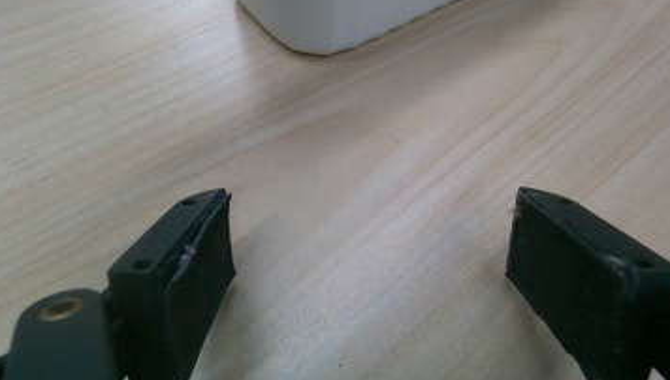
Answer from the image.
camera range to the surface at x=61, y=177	12.2 centimeters
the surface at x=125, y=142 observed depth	12.9 centimeters
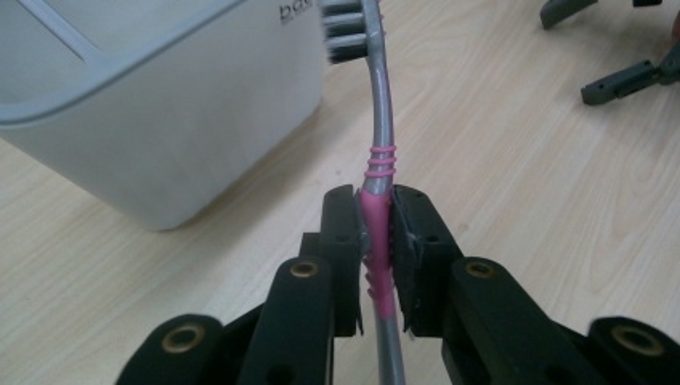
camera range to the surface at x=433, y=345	18.6 centimeters
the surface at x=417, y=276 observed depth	7.8 centimeters
